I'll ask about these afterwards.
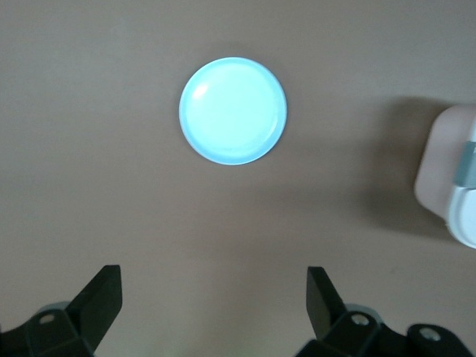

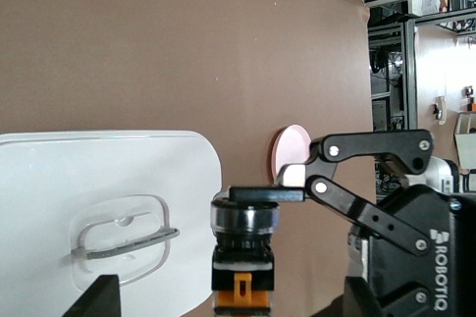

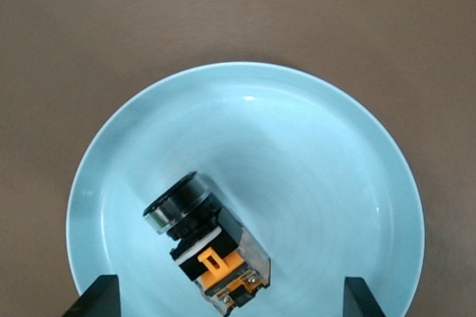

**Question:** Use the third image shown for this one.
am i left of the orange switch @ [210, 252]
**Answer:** no

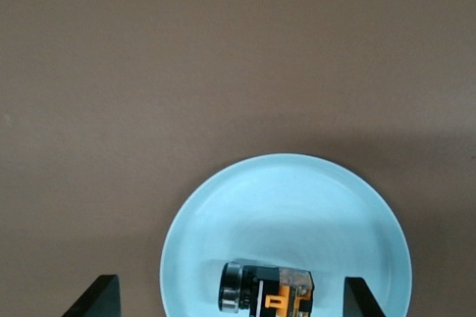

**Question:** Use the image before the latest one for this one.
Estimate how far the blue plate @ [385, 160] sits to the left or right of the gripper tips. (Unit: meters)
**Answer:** right 0.077

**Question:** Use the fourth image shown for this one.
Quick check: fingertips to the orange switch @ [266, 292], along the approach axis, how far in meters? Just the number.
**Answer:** 0.098

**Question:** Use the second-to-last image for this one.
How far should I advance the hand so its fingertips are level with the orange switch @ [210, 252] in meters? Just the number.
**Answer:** 0.021

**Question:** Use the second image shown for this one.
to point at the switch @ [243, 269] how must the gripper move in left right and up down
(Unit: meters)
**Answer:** right 0.005 and up 0.013

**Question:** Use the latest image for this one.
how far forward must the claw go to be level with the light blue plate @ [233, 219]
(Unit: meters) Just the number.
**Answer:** 0.132

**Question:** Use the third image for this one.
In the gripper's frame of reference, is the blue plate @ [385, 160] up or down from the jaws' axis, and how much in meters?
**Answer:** up 0.056

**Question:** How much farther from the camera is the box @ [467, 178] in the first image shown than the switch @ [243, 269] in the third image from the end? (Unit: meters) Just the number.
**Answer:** 0.274

